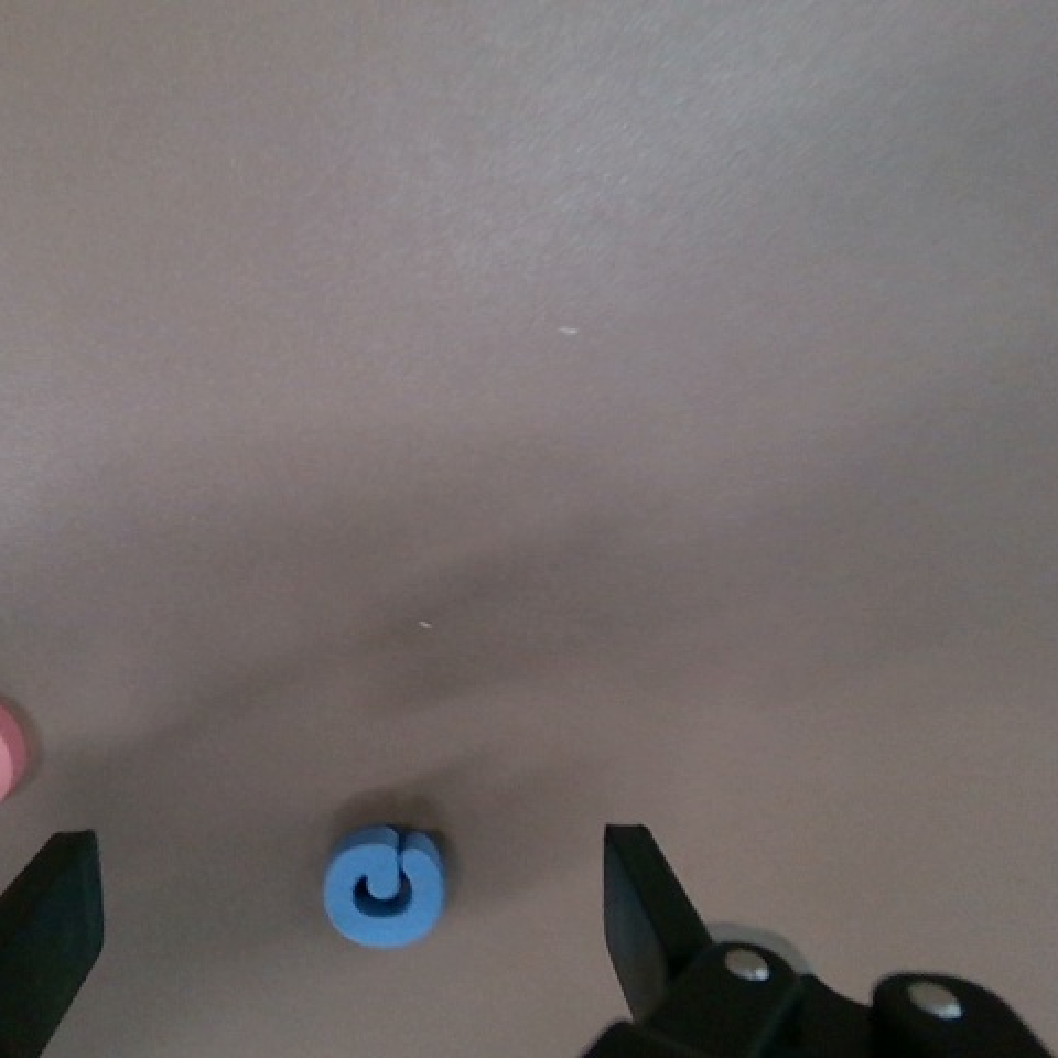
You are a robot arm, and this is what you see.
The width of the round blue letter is 1.2 in.
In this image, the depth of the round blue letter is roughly 8.6 in.
